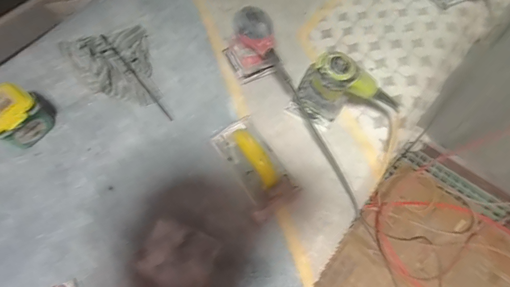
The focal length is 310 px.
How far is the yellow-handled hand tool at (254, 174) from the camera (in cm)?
56.6
